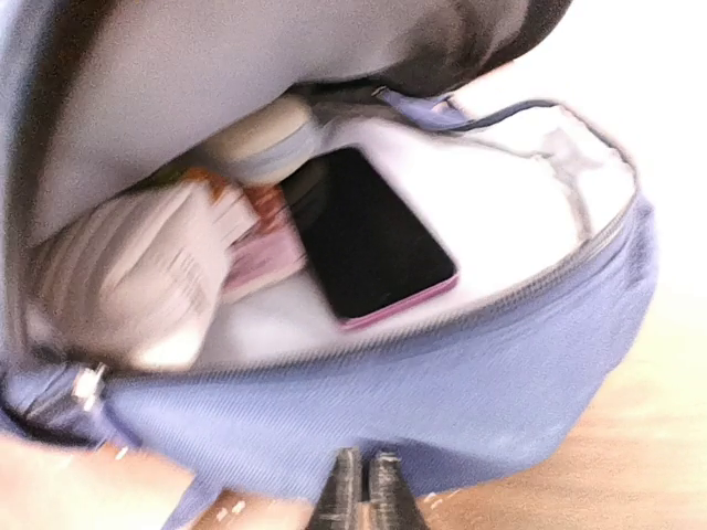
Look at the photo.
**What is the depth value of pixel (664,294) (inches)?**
7.1 in

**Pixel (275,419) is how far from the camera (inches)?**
3.8 in

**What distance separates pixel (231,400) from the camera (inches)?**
3.8 in

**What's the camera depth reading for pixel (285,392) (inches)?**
3.7 in

